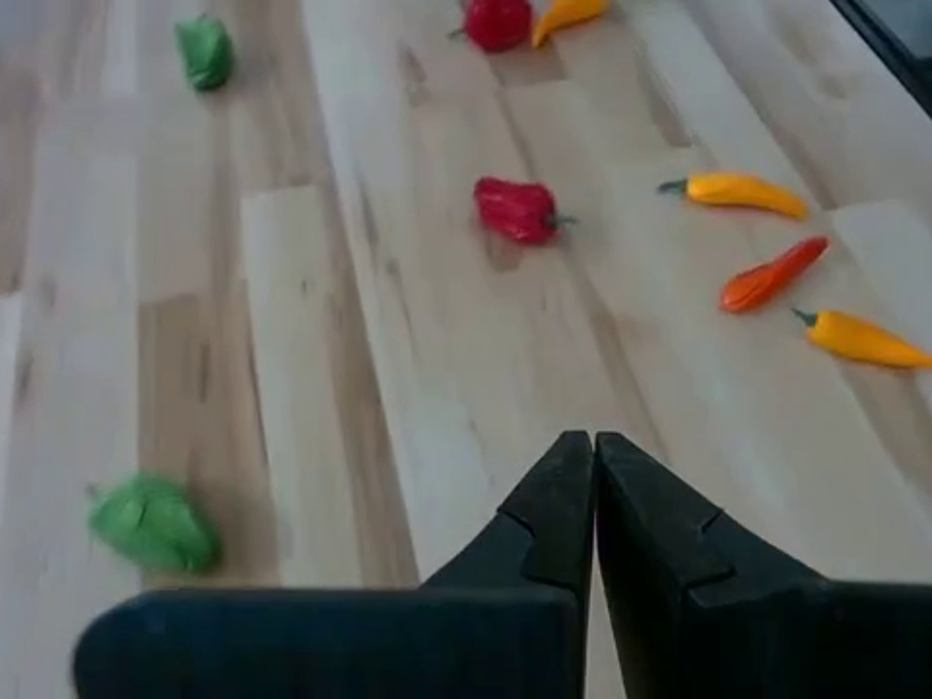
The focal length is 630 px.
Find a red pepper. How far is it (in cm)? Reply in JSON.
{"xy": [517, 204], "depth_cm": 27.0}
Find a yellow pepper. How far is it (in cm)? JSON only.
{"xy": [839, 332], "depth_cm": 25.6}
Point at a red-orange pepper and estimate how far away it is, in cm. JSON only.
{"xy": [754, 288], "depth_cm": 26.5}
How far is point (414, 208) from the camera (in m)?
0.288
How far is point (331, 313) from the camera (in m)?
0.259
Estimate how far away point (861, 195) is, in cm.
30.7
